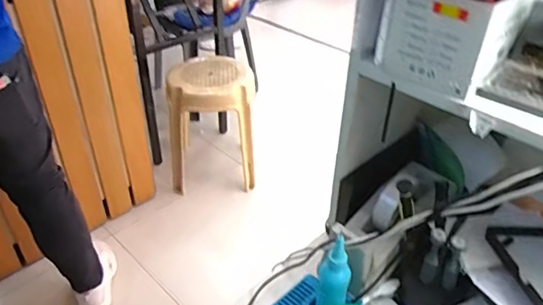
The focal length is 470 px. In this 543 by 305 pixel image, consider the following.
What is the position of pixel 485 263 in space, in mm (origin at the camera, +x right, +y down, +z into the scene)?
(243, 126, 538)

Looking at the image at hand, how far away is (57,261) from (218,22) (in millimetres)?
1062

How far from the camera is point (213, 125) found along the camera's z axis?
2.24m

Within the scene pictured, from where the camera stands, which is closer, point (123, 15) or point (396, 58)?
point (396, 58)

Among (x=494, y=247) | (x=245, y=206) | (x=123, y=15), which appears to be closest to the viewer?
(x=494, y=247)

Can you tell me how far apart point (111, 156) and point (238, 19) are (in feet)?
2.89

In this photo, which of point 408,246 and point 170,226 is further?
point 170,226

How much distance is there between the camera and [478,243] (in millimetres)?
556

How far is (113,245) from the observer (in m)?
1.78

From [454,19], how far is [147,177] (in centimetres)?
156.3

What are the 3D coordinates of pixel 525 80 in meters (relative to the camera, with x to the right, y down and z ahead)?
(0.250, -0.071, 0.465)

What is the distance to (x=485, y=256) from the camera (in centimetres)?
54.4

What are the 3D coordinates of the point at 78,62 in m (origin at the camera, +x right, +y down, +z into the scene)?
(-0.586, -0.274, 1.432)

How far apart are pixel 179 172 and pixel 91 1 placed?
734 millimetres

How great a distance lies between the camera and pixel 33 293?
1.53 meters

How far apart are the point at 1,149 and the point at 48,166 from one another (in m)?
0.11

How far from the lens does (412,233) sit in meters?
0.58

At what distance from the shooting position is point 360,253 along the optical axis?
0.54 metres

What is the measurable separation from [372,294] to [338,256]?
0.09 m

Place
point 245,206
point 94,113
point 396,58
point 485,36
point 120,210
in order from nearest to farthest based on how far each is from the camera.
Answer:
point 485,36 < point 396,58 < point 94,113 < point 120,210 < point 245,206

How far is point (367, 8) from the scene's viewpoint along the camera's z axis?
482mm

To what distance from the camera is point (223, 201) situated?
1.99 metres

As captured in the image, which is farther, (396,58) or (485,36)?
(396,58)
